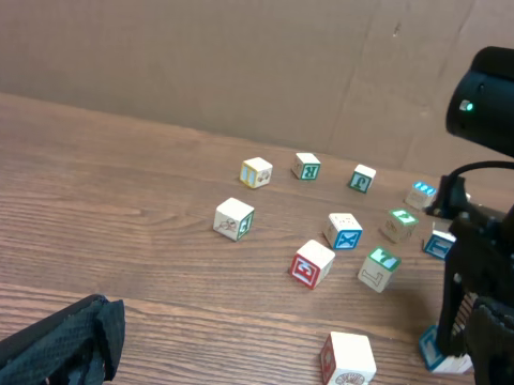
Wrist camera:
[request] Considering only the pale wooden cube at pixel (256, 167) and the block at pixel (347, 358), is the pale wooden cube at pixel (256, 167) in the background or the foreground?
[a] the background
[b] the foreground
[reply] [a] the background
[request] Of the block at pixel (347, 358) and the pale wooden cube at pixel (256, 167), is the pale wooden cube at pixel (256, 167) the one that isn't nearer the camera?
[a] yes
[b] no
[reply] [a] yes
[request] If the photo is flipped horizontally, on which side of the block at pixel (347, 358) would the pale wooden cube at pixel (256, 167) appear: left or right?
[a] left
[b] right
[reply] [b] right
